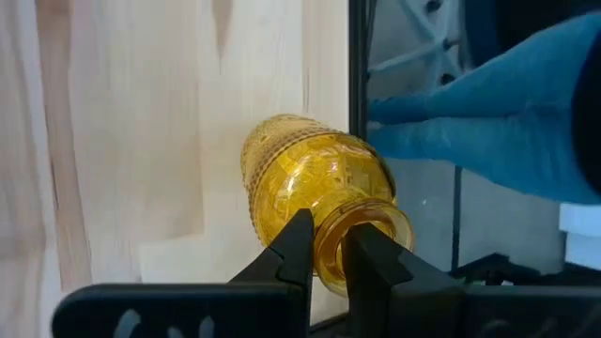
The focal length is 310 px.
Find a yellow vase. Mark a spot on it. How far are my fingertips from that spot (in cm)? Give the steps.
Where the fingertips would meet: pixel (330, 224), depth ~ 11.0 cm
Yellow vase: pixel (314, 169), depth ~ 11.5 cm
Ahead = object depth - fingertip depth = 11.5 - 11.0 = 0.5 cm
Right of the fingertips ~ -0.6 cm
Down from the fingertips ~ -2.0 cm
Distance = sqrt(ahead**2 + right**2 + down**2) = sqrt(0.5**2 + (-0.6)**2 + (-2.0)**2) = 2.1 cm
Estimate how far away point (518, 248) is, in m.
2.314
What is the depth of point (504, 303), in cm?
3.5
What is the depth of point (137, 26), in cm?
19.6
